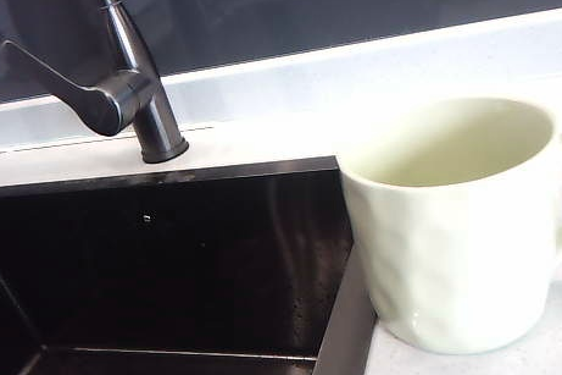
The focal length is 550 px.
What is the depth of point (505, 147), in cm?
24.7
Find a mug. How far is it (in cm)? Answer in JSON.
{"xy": [450, 193], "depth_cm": 20.0}
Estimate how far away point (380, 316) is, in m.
0.274
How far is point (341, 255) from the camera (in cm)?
47.0
